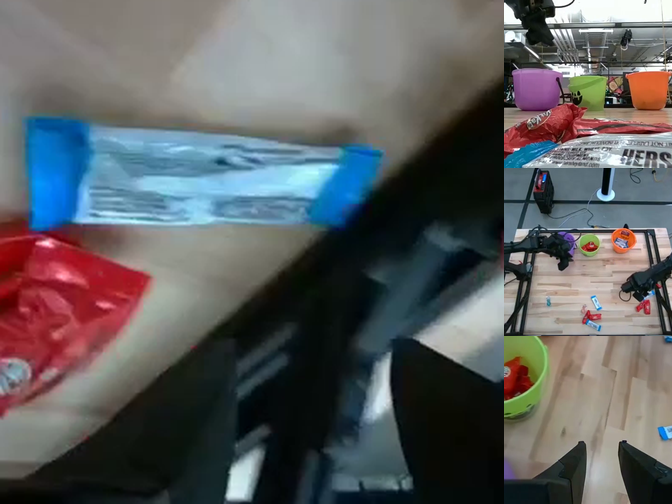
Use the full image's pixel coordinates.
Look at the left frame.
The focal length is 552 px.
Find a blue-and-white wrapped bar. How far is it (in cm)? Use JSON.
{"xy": [197, 174], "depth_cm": 15.0}
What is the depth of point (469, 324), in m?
0.278
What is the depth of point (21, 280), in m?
0.152
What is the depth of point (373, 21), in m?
0.138
